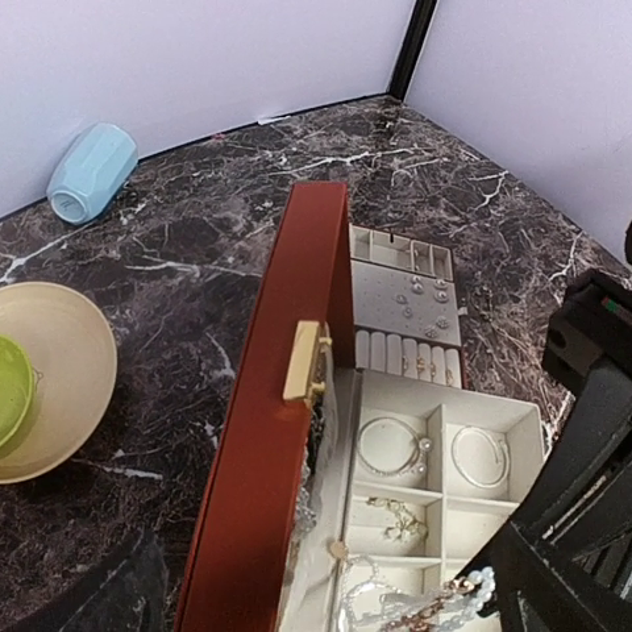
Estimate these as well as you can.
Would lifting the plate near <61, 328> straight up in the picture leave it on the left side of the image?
Yes
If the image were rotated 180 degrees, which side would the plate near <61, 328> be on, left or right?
Right
